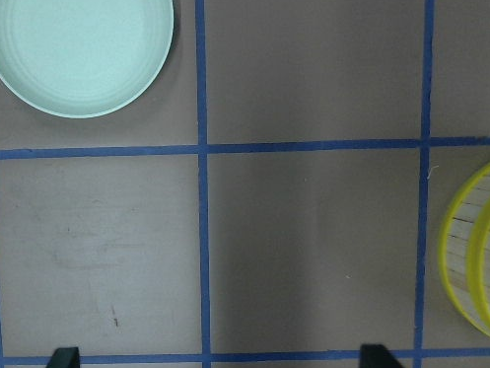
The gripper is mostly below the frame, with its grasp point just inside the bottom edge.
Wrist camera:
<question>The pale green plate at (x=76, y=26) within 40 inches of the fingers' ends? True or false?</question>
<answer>true</answer>
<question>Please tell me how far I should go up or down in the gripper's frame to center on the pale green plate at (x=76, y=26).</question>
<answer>up by 7.9 inches</answer>
